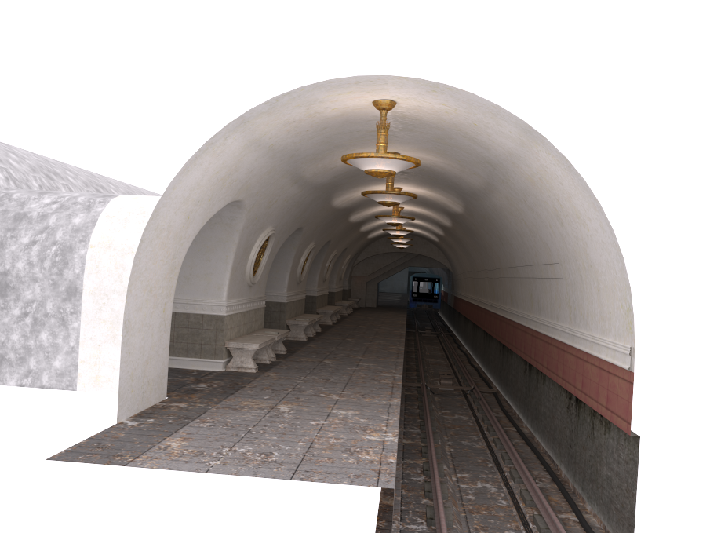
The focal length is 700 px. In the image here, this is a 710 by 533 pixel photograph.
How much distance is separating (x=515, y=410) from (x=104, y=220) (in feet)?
32.2

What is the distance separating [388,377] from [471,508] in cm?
370

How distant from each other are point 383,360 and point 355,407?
5.39 metres

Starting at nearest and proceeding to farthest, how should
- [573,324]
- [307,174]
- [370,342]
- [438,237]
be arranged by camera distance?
[573,324] < [307,174] < [370,342] < [438,237]

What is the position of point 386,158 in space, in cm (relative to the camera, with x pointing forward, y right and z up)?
(837, 38, 129)

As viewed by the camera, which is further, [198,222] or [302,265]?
[302,265]

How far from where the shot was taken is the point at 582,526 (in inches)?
323

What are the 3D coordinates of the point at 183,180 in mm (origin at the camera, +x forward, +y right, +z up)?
(8092, -1985, 993)

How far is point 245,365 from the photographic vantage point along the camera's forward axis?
12196mm

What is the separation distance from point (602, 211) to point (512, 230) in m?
5.79

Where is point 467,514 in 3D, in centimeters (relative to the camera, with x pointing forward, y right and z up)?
(883, 144, -316)

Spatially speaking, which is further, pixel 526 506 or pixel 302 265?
pixel 302 265

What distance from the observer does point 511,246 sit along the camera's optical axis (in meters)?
14.4

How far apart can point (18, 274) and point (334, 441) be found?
17.1 feet

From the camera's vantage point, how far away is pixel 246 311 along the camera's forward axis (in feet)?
45.0

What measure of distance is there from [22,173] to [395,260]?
26860 millimetres

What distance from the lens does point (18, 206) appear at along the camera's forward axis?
10.1 metres

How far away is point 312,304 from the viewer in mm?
24107

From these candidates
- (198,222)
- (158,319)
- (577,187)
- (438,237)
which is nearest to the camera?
(577,187)

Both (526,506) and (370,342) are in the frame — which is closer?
(526,506)

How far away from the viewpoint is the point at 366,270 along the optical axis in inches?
1474

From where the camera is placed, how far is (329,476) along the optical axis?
20.5 ft

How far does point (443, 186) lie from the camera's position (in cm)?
1509
